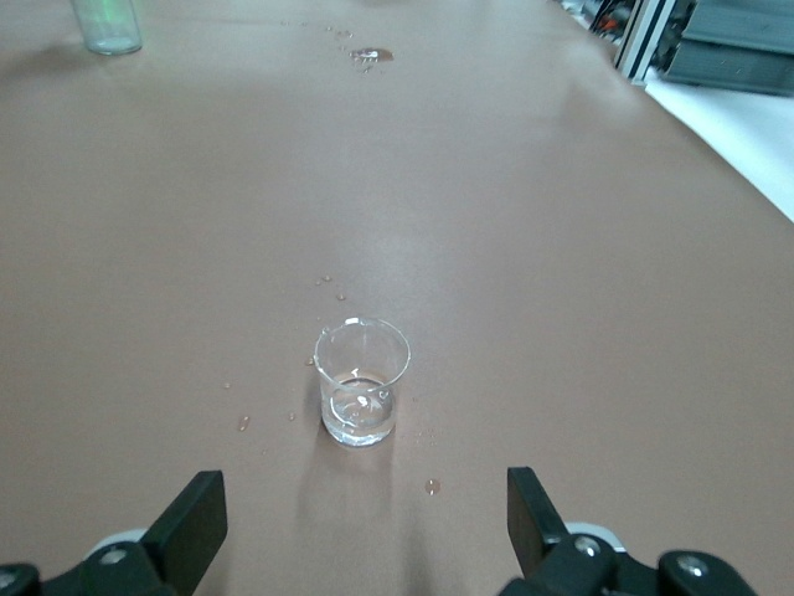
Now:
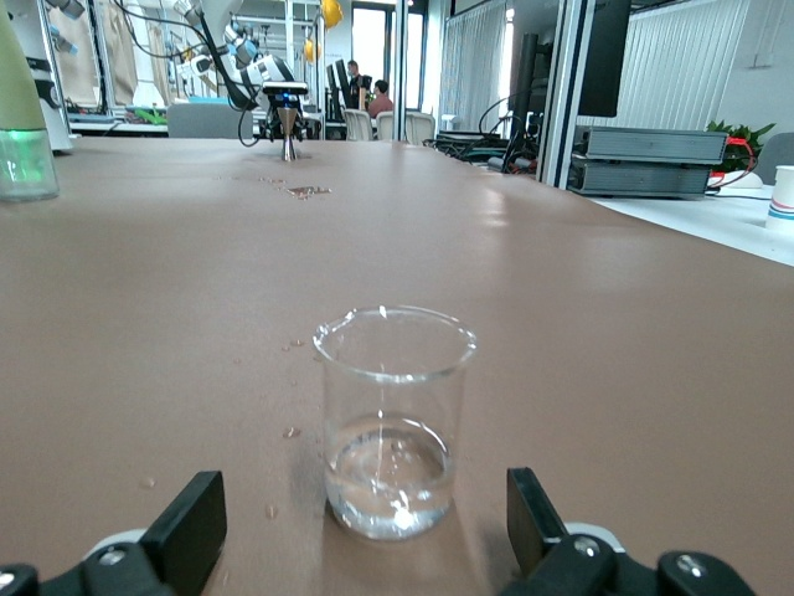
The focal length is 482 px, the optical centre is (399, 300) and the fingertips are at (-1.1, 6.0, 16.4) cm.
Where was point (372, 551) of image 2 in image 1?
[342, 451]
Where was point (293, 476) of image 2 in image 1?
[308, 393]
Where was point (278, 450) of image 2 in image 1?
[301, 374]
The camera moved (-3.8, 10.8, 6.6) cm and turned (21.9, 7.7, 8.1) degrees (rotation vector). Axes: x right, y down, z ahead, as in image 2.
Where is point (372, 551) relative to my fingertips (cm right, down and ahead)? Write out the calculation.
In image 1: (342, 451)
Lens distortion: small
With the camera's turn undone = (342, 451) rotated by (-21.9, -7.7, -8.1) degrees = (296, 717)
Disparity in y = 717 - 551 = 166 px
Pixels from centre = 717 - 300 = 417 px
Depth = (focal length × move down - pixels from centre × move ahead) / disparity = (482 × 10.8 - 417 × 6.6) / 166 = (5205.6 - 2752.2) / 166 = 2453.4 / 166 = 14.8 cm
Right of the camera = (x - centre x) × depth / focal length = (372 - 399) × 14.8 / 482 = -0.8 cm
Down from the camera = (y - centre y) × depth / focal length = (551 - 300) × 14.8 / 482 = 7.7 cm
From the fingertips = (right, down, depth) - fingertips = (-0.8, 7.7, 14.8) - (-1.1, 6.0, 16.4) = (0.3, 1.7, -1.6) cm
Between the fingers? maybe
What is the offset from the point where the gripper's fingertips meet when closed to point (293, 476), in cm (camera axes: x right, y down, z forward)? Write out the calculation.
In image 1: (308, 393)
Lens distortion: small
With the camera's turn undone = (308, 393) rotated by (-21.9, -7.7, -8.1) degrees = (248, 640)
Disparity in y = 640 - 476 = 164 px
Pixels from centre = 640 - 300 = 340 px
Depth = (focal length × move down - pixels from centre × move ahead) / disparity = (482 × 10.8 - 340 × 6.6) / 164 = (5205.6 - 2244) / 164 = 2961.6 / 164 = 18.1 cm
Right of the camera = (x - centre x) × depth / focal length = (293 - 399) × 18.1 / 482 = -4.0 cm
Down from the camera = (y - centre y) × depth / focal length = (476 - 300) × 18.1 / 482 = 6.6 cm
From the fingertips = (right, down, depth) - fingertips = (-4.0, 6.6, 18.1) - (-1.1, 6.0, 16.4) = (-2.9, 0.6, 1.7) cm
Between the fingers? no
